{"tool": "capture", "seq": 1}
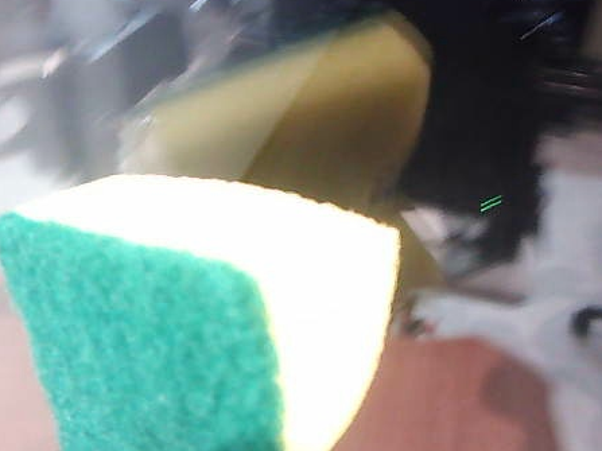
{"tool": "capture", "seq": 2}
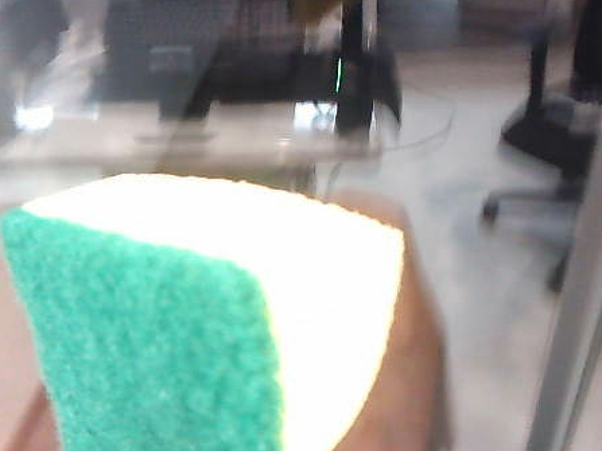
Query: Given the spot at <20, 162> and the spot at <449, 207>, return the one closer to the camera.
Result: The spot at <20, 162>
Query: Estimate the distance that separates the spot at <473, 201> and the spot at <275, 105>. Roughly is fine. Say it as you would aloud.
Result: One thousand one hundred sixty-one millimetres
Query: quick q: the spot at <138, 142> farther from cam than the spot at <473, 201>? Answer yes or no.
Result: No
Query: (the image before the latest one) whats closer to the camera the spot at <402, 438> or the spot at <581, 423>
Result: The spot at <402, 438>
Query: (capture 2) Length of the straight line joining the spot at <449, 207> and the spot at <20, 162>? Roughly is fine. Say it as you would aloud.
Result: One thousand four hundred ten millimetres
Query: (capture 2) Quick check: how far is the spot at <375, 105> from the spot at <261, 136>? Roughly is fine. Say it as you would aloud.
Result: One hundred ninety-seven millimetres
